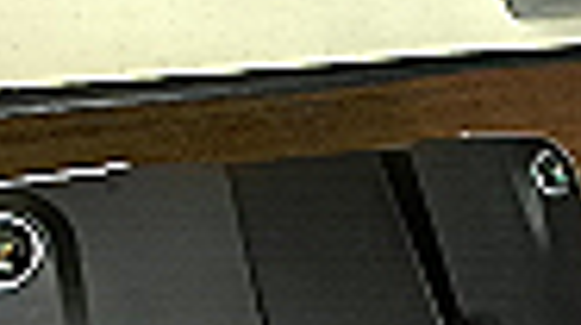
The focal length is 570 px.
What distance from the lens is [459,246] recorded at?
55.5 centimetres

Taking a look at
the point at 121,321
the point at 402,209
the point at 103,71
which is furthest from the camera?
the point at 103,71

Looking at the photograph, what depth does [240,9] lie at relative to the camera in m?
0.898

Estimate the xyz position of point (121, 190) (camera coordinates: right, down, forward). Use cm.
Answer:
(-13.5, 2.4, 48.4)

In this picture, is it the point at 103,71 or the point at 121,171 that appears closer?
the point at 121,171

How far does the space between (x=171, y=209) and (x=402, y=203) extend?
239mm

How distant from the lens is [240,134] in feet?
2.751

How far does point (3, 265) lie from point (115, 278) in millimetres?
75

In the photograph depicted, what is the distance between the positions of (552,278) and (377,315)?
0.208 metres

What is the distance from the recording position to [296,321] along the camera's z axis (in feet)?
1.672

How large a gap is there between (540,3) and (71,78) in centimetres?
76.5

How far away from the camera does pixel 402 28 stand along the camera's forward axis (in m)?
0.960

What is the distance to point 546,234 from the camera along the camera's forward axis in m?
0.598

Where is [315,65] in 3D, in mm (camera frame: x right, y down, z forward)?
(41, -151, 908)

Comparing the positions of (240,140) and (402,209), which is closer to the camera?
(402,209)

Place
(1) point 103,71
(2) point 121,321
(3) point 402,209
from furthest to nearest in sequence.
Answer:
(1) point 103,71 → (3) point 402,209 → (2) point 121,321

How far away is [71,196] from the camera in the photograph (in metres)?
0.471

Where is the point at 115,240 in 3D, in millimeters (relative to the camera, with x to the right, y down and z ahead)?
(-136, 62, 467)

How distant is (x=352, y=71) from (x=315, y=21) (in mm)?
97

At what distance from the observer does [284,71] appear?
2.942 feet

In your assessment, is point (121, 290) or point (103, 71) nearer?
point (121, 290)

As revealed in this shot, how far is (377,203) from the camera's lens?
0.593 metres

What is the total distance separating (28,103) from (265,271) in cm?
45.3
